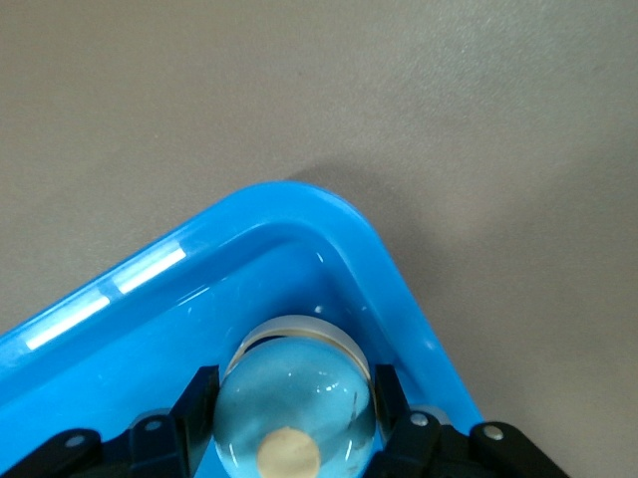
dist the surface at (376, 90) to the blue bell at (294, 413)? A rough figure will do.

About 5 inches.

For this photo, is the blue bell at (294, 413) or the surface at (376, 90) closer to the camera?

The blue bell at (294, 413).

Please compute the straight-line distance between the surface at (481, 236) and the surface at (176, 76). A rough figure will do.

About 5 inches.

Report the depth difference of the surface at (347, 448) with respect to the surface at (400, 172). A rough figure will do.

About -1 inch.

